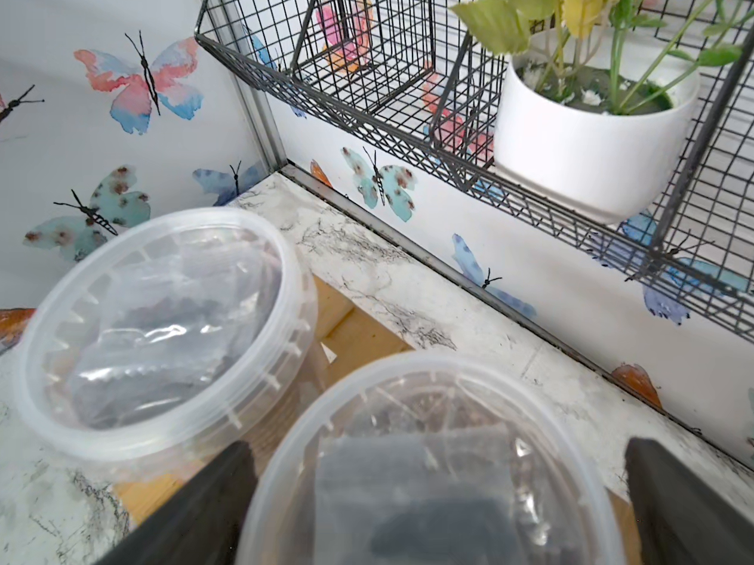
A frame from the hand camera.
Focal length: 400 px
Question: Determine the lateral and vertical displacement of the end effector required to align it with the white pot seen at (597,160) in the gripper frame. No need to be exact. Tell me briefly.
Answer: Roughly 0.07m to the right and 0.04m up.

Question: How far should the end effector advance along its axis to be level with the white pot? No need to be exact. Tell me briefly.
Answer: Approx. 0.11m.

